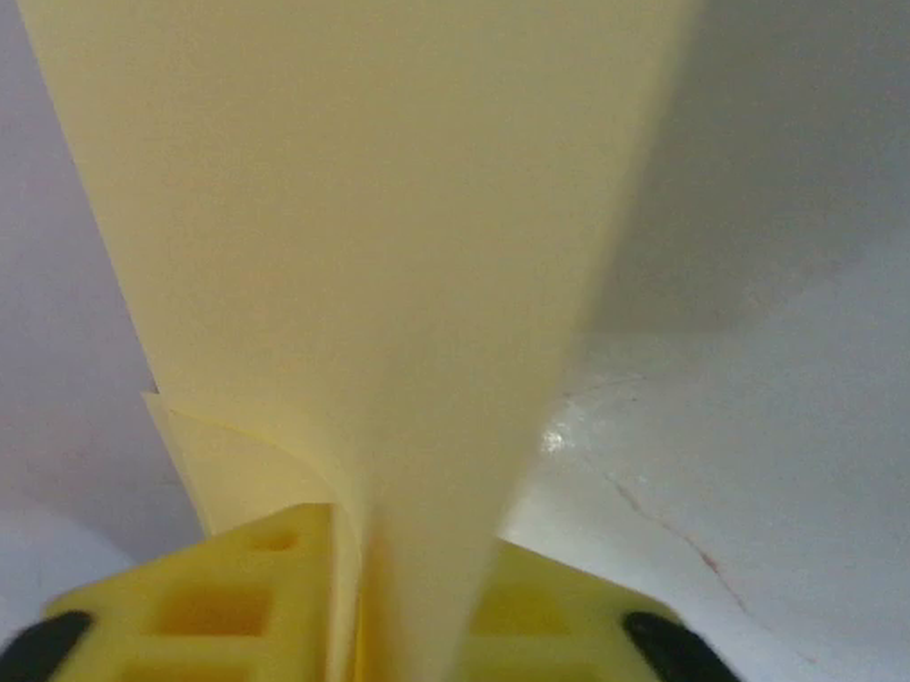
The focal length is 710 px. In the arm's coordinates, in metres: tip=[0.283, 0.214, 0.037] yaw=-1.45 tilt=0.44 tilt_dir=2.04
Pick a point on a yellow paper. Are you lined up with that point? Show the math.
Yellow paper: at (357, 90)
Where the gripper would land: (421, 422)
Error right in the image ≈ -0.011 m
Error up in the image ≈ 0.053 m
Image right, in the arm's axes = (cos(yaw), sin(yaw)) = (cos(-1.45), sin(-1.45)) = (0.121, -0.993)
Image up, in the arm's axes = (-sin(yaw), cos(yaw)) = (0.993, 0.121)
Move = error right × image right + error up × image up = -0.011 × (0.121, -0.993) + 0.053 × (0.993, 0.121) = (0.051, 0.017) m
New position = tip + move = (0.283, 0.214) + (0.051, 0.017) = (0.334, 0.231) m
Distance to move = √(0.051² + 0.017²) = 0.054 m
Lined up (within 0.02 m)? 0.054 ≥ 0.02, so no
